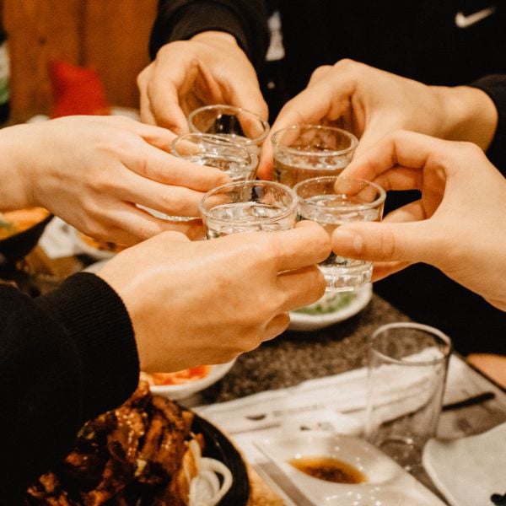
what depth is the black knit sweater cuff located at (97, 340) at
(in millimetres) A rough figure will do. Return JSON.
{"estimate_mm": 583}
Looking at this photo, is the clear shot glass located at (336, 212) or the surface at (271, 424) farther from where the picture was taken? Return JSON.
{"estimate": "surface at (271, 424)"}
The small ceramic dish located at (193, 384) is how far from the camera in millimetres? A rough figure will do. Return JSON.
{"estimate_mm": 821}
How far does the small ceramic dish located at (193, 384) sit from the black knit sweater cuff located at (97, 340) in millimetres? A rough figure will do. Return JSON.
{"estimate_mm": 247}
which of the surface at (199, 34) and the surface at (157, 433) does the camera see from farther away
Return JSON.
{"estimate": "surface at (199, 34)"}
